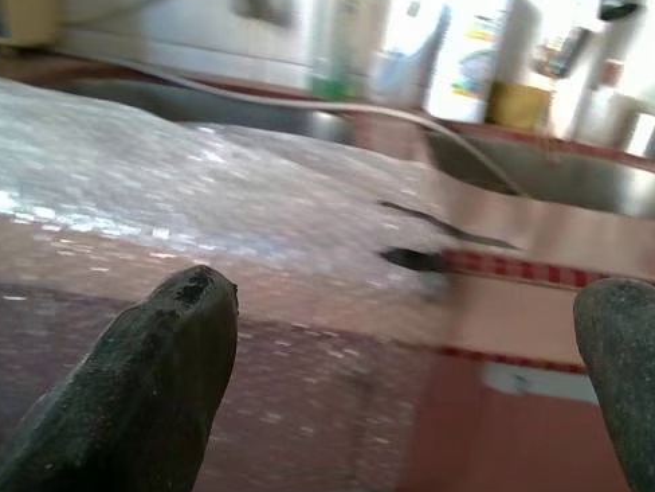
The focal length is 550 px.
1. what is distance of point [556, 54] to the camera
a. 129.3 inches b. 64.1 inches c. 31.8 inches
c. 31.8 inches
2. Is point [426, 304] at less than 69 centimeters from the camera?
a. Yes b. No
a. Yes
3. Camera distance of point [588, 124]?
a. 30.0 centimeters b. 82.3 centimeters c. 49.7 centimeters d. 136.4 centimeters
b. 82.3 centimeters
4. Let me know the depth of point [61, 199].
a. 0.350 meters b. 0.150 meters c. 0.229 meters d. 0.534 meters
a. 0.350 meters
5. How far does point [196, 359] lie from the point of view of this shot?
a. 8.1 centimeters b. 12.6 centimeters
a. 8.1 centimeters
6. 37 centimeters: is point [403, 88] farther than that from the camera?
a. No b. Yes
b. Yes
